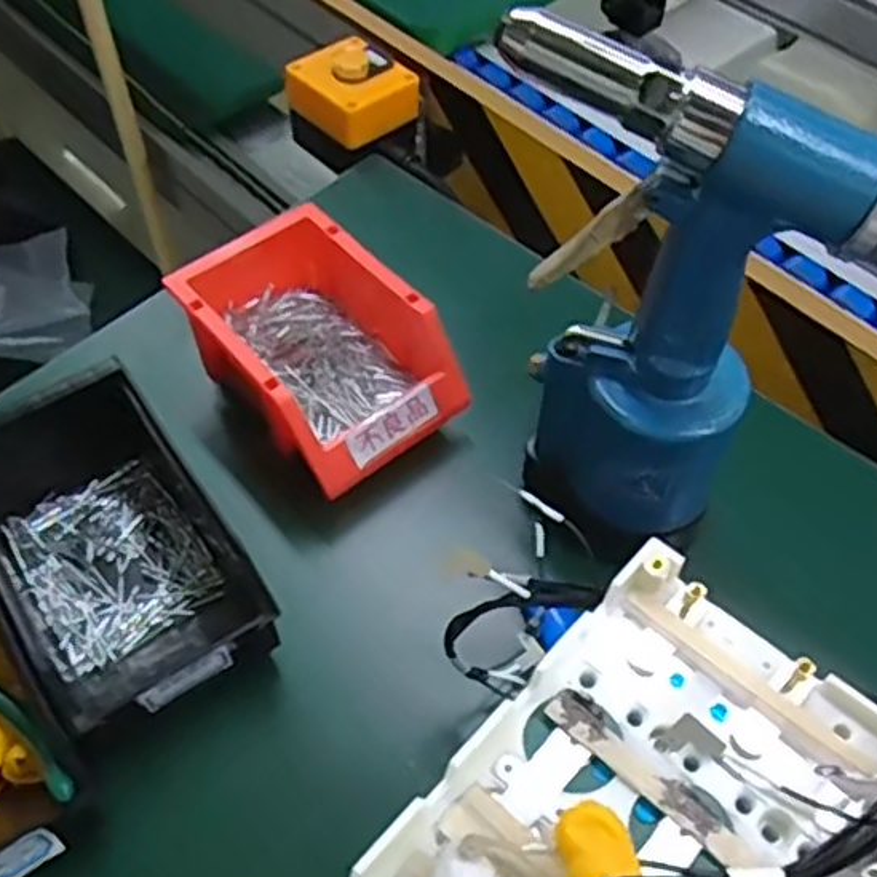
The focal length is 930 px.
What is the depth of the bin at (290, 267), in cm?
54.2
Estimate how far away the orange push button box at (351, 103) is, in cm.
73.2
